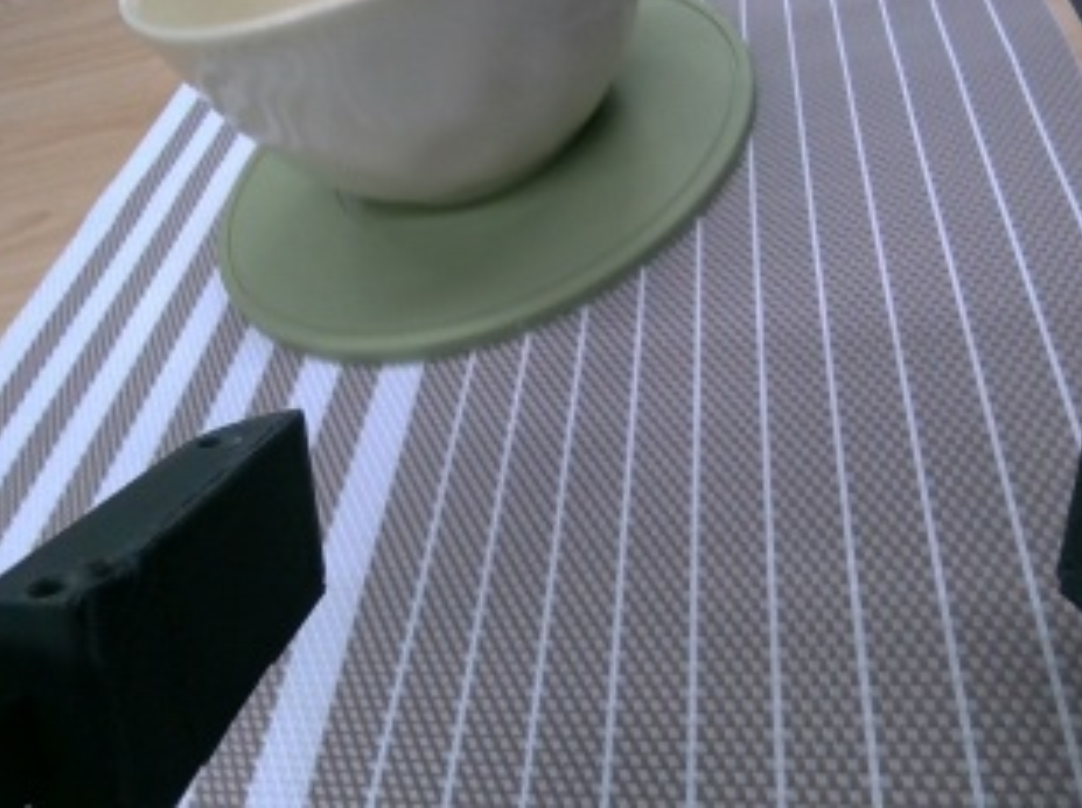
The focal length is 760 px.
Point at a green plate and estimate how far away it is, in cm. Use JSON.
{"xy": [372, 281], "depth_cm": 19.0}
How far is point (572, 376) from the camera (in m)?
0.162
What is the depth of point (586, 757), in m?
0.117
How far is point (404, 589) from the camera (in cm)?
14.2
